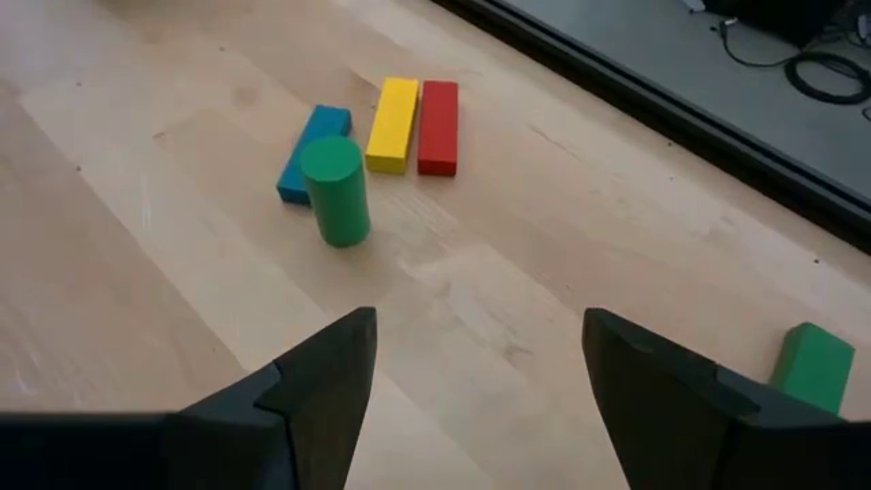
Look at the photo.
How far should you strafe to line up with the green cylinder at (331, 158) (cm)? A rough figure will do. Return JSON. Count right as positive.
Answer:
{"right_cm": -6}
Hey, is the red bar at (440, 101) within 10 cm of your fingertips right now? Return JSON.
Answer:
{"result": false}
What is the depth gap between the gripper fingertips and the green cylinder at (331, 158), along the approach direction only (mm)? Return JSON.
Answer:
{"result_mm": 118}
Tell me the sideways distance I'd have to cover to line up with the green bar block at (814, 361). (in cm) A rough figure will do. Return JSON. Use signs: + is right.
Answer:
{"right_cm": 17}
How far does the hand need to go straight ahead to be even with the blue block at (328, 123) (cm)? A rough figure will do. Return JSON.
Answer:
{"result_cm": 20}
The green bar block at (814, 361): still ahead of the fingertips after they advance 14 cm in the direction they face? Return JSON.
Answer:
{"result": false}
